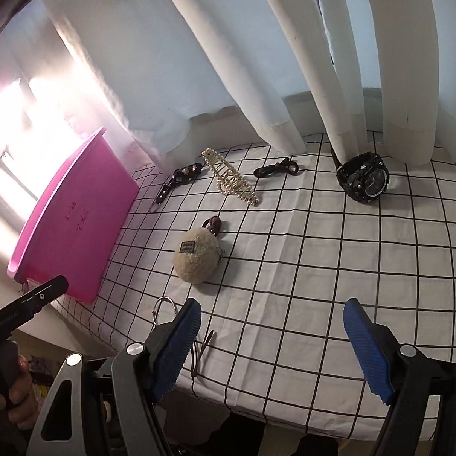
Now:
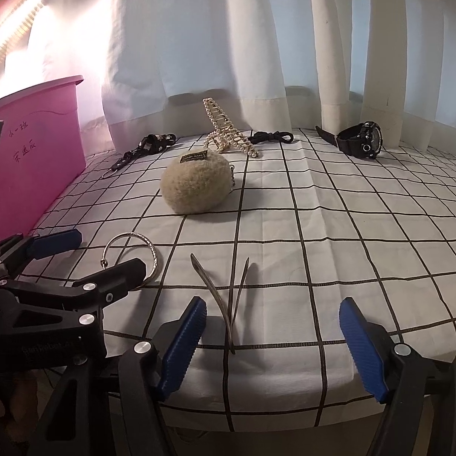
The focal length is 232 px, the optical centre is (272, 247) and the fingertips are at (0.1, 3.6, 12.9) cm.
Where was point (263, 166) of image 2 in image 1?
[255, 222]
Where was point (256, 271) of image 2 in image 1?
[215, 337]
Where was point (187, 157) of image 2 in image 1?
[183, 247]
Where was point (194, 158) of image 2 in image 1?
[187, 250]
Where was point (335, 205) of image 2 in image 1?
[284, 289]
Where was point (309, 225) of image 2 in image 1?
[255, 309]
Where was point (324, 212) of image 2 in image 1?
[270, 297]
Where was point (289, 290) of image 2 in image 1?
[226, 355]
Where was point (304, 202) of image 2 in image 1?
[262, 282]
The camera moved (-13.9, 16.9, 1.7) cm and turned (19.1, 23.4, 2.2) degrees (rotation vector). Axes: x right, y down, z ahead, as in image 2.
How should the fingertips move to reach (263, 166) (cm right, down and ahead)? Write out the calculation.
Match in image 1: (255, 222)
Lens distortion: small
Corrected for the turn = (255, 222) rotated by (-19.1, -23.4, -2.2) degrees = (149, 306)
Parallax in y = 306 − 166 = 140 px
Pixels from centre = 306 − 247 = 59 px
Depth = (focal length × move down − pixels from centre × move ahead) / parallax = (232 × 16.9 − 59 × 1.7) / 140 = (3920.8 − 100.3) / 140 = 3820.5 / 140 = 27.3 cm
Right of the camera ≈ -1.1 cm
Down from the camera ≈ -10.0 cm
Offset = (right, down, depth) − fingertips = (-1.1, -10.0, 27.3) − (0.1, 3.6, 12.9) = (-1.2, -13.6, 14.4) cm
Between the fingers? no
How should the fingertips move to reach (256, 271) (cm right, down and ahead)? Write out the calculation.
Match in image 1: (215, 337)
Lens distortion: too large to triangulate
Estimated depth ≈ 14.5 cm
Right of the camera = (x − centre x) × depth / focal length = (256 − 272) × 14.5 / 232 = -1.0 cm
Down from the camera = (y − centre y) × depth / focal length = (271 − 247) × 14.5 / 232 = 1.5 cm
Offset = (right, down, depth) − fingertips = (-1.0, 1.5, 14.5) − (0.1, 3.6, 12.9) = (-1.1, -2.1, 1.6) cm
Between the fingers? no
